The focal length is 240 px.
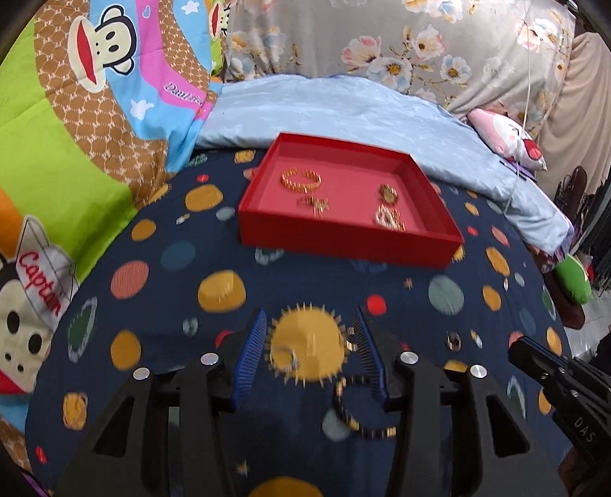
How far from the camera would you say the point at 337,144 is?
394 millimetres

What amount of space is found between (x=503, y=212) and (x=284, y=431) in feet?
2.114

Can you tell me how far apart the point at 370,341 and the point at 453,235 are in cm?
21.9

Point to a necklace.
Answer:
[314, 202]

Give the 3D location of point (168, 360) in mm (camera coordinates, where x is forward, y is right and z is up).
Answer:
(156, -111, -90)

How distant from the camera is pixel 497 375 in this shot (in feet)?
0.529

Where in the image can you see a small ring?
(290,357)

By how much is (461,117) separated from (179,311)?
1382 millimetres

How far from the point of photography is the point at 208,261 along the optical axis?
23.4cm

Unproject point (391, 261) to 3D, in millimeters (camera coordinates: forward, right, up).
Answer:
(251, 94, -14)

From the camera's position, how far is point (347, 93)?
0.848 metres

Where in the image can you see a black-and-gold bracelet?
(359,416)

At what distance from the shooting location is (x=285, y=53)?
0.859 meters

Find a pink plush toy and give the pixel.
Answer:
[508, 140]

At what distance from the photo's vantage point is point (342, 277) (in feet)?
0.777

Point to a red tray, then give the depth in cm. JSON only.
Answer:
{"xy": [347, 242], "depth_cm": 23.5}

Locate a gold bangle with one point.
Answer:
(300,181)

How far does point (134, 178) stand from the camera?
0.901 ft

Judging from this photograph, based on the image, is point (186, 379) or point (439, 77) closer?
point (186, 379)

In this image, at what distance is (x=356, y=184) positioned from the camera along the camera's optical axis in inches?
14.64

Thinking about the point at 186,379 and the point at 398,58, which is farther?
the point at 398,58

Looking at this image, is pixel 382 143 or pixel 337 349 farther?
pixel 382 143

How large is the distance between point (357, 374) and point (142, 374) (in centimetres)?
15.7
